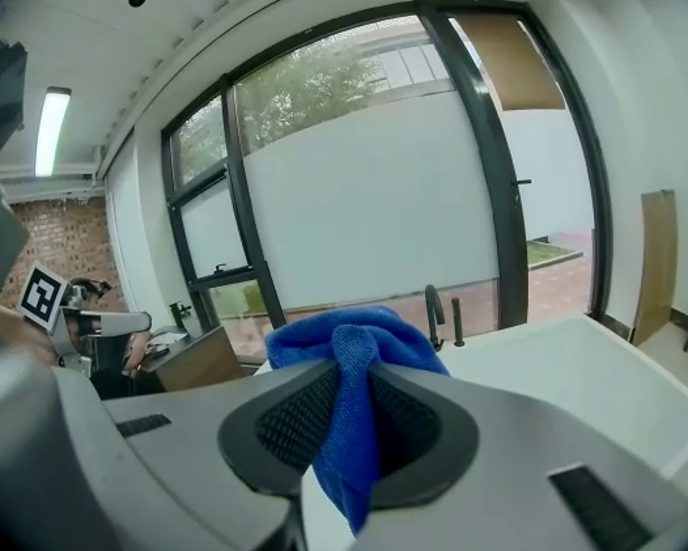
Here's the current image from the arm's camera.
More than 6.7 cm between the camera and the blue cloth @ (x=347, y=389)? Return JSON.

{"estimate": true}

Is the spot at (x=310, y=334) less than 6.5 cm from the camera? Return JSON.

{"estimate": false}

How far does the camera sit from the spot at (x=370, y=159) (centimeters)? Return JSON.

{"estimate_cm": 99.6}

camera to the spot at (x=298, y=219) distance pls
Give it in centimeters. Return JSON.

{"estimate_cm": 119.8}

